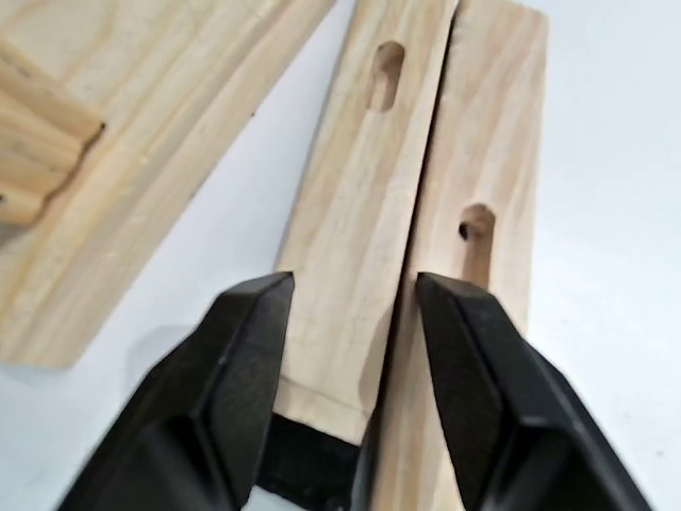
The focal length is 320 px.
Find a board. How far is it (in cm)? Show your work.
Pixel: (476, 196)
Edges: (409, 250), (529, 268)
Size in the image = √((529 - 409)² + (268 - 250)²) = 121 px
Actual size ≈ 4.0 cm
Distance from the camera = focal length · actual size / size in the image = 320 · 4.0 / 121 = 10.6 cm
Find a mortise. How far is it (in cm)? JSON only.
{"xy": [388, 59], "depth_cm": 13.3}
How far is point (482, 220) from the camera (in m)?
0.116
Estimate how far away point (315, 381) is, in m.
0.091
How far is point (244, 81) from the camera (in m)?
0.134
